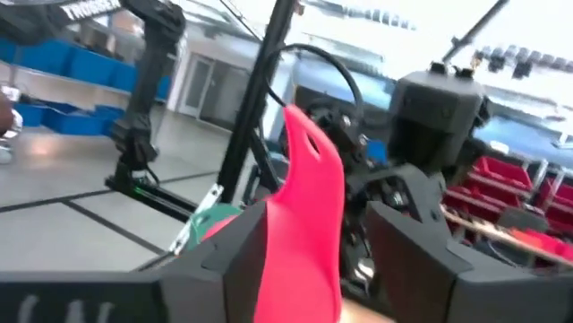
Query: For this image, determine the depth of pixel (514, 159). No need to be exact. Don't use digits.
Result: three hundred thirty-five centimetres
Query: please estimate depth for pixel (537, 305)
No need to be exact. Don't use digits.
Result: four centimetres
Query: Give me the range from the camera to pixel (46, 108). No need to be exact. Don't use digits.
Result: two hundred sixty-six centimetres
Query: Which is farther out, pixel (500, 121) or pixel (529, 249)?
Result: pixel (500, 121)
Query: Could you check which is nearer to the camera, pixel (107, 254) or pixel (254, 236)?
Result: pixel (254, 236)
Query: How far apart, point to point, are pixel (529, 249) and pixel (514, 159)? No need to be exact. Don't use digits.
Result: one hundred twenty-six centimetres
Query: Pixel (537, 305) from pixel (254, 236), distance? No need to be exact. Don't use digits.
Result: six centimetres
